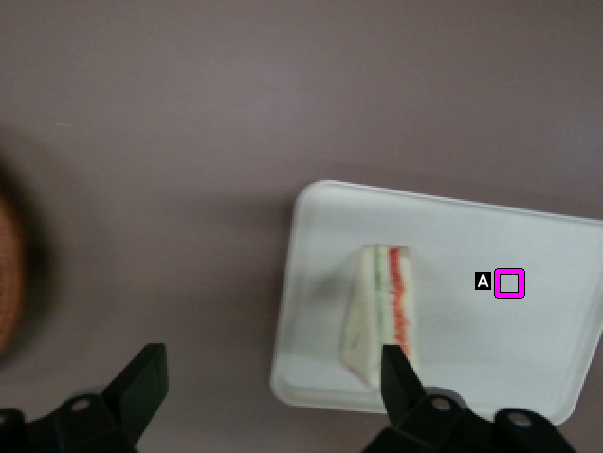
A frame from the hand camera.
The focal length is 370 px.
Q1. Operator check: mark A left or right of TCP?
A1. Right

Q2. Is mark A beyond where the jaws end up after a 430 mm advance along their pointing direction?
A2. Nope

